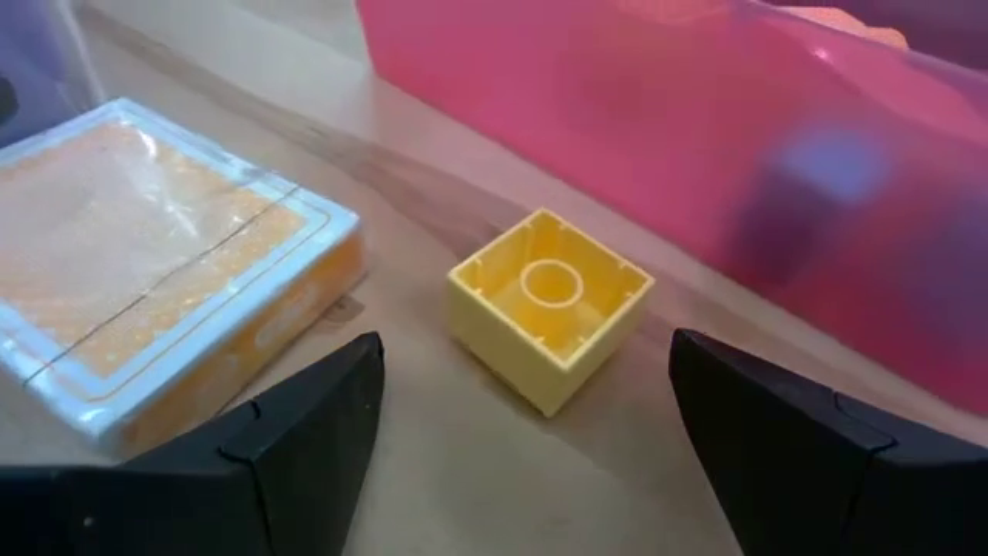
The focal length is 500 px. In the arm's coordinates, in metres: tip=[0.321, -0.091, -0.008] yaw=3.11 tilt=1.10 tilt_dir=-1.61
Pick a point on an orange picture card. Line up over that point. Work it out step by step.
Orange picture card: pixel (148, 334)
Going straight down, the gripper lands at: (539, 358)
Gap right in the image ≈ -0.079 m
Gap up in the image ≈ -0.001 m
Image right, in the arm's axes = (cos(yaw), sin(yaw)) = (cos(3.11), sin(3.11)) = (-1.000, 0.032)
Image up, in the arm's axes = (-sin(yaw), cos(yaw)) = (-0.032, -1.000)
Move = gap right × image right + gap up × image up = -0.079 × (-1.000, 0.032) + (-0.001) × (-0.032, -1.000) = (0.079, -0.002) m
Goal = tip + move = (0.321, -0.091) + (0.079, -0.002) = (0.400, -0.093) m
Distance to move = √(0.079² + (-0.002)²) = 0.079 m
Lined up before moving (within 0.02 m)? 0.079 ≥ 0.02, so no
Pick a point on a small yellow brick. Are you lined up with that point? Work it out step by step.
Small yellow brick: pixel (550, 303)
Going straight down, the gripper lands at: (539, 358)
Gap right in the image ≈ 0.004 m
Gap up in the image ≈ 0.014 m
Image right, in the arm's axes = (cos(yaw), sin(yaw)) = (cos(3.11), sin(3.11)) = (-1.000, 0.032)
Image up, in the arm's axes = (-sin(yaw), cos(yaw)) = (-0.032, -1.000)
Move = gap right × image right + gap up × image up = 0.004 × (-1.000, 0.032) + 0.014 × (-0.032, -1.000) = (-0.004, -0.014) m
Goal = tip + move = (0.321, -0.091) + (-0.004, -0.014) = (0.317, -0.105) m
Distance to move = √((-0.004)² + (-0.014)²) = 0.015 m
Lined up (within 0.02 m)? 0.015 < 0.02, so yes
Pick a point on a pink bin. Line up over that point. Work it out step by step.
Pink bin: pixel (649, 139)
Going straight down, the gripper lands at: (539, 358)
Gap right in the image ≈ 0.030 m
Gap up in the image ≈ 0.054 m
Image right, in the arm's axes = (cos(yaw), sin(yaw)) = (cos(3.11), sin(3.11)) = (-1.000, 0.032)
Image up, in the arm's axes = (-sin(yaw), cos(yaw)) = (-0.032, -1.000)
Move = gap right × image right + gap up × image up = 0.030 × (-1.000, 0.032) + 0.054 × (-0.032, -1.000) = (-0.032, -0.053) m
Goal = tip + move = (0.321, -0.091) + (-0.032, -0.053) = (0.289, -0.144) m
Distance to move = √((-0.032)² + (-0.053)²) = 0.062 m
Lined up before moving (within 0.02 m)? 0.062 ≥ 0.02, so no
